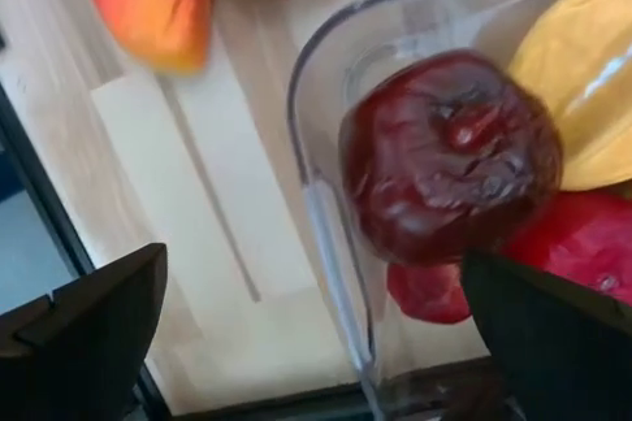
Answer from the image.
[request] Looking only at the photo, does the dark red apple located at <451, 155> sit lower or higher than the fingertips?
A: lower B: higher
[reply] B
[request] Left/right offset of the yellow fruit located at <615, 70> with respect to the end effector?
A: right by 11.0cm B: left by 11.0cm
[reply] A
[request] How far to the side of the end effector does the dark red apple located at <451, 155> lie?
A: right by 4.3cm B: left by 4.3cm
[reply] A
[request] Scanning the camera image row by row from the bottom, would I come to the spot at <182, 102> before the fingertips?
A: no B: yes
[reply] A
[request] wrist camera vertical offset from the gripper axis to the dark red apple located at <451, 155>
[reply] up by 2.0cm
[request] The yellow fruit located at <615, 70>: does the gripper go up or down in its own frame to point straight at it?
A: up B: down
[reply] A
